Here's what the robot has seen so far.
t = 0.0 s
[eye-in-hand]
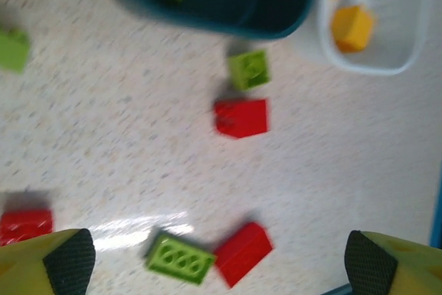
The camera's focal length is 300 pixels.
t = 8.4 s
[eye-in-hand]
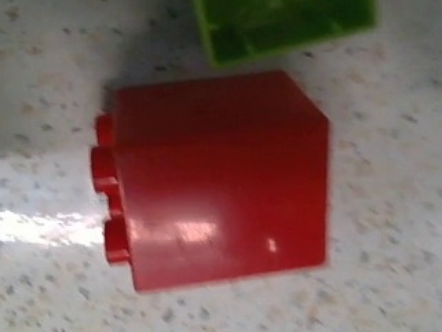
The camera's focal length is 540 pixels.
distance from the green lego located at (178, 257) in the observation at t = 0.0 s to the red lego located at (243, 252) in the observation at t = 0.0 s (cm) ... 6.6
